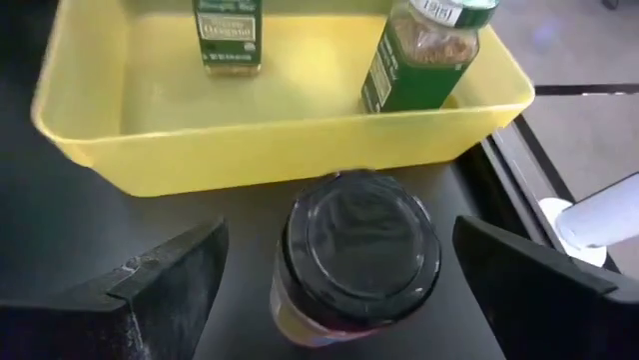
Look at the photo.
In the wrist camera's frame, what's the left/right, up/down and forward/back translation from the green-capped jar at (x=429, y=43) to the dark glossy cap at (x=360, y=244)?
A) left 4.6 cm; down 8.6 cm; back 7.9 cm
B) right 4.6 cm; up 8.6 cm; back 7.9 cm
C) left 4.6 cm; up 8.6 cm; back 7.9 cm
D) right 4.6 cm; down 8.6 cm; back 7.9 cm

A) left 4.6 cm; down 8.6 cm; back 7.9 cm

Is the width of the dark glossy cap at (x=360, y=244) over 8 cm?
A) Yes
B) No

B) No

